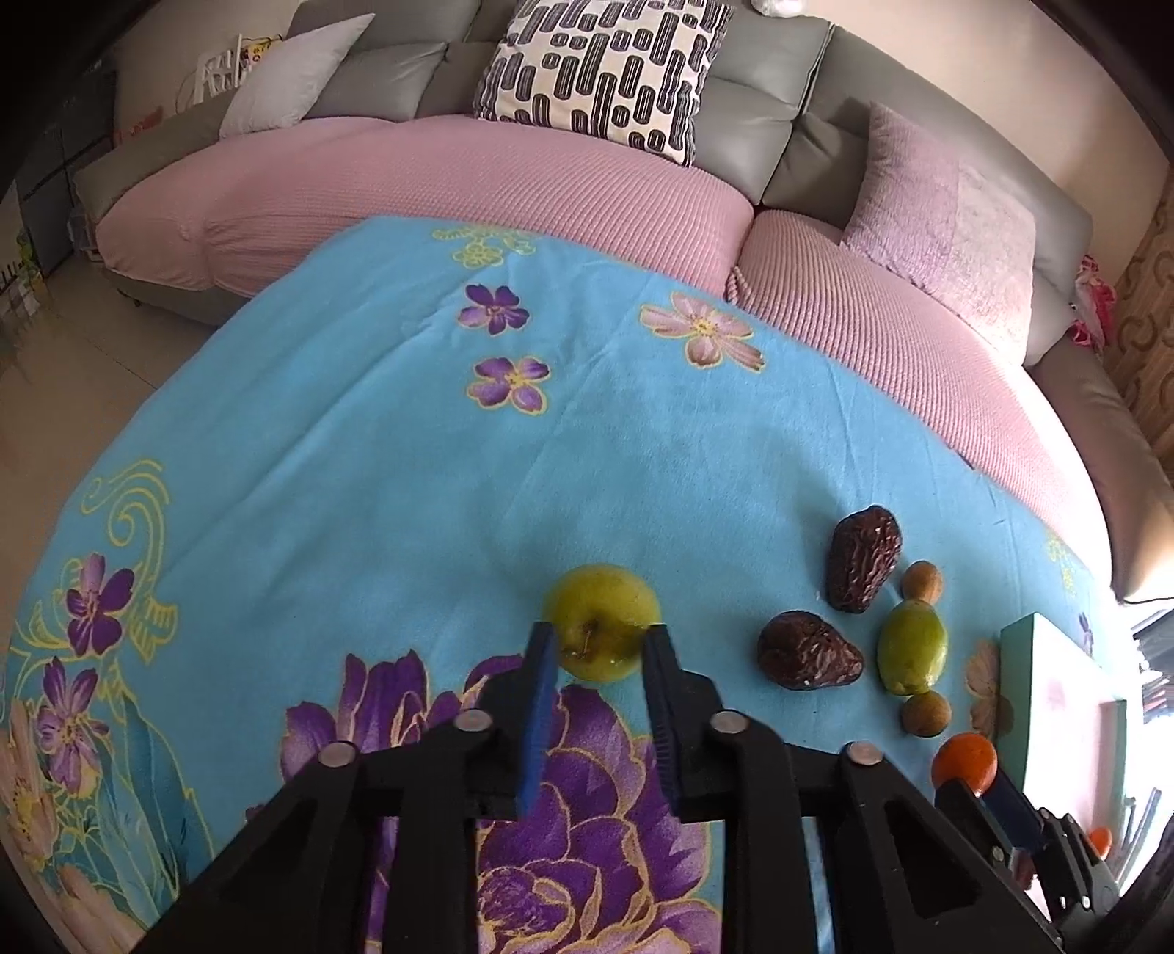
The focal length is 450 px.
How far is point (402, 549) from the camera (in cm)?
16.2
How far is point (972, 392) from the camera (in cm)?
36.2
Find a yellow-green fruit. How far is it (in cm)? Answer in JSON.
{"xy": [601, 610], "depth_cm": 13.7}
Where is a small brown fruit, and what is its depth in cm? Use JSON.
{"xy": [927, 713], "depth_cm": 15.6}
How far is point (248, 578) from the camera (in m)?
0.136
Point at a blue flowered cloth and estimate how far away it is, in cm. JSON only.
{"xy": [340, 518], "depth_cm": 16.0}
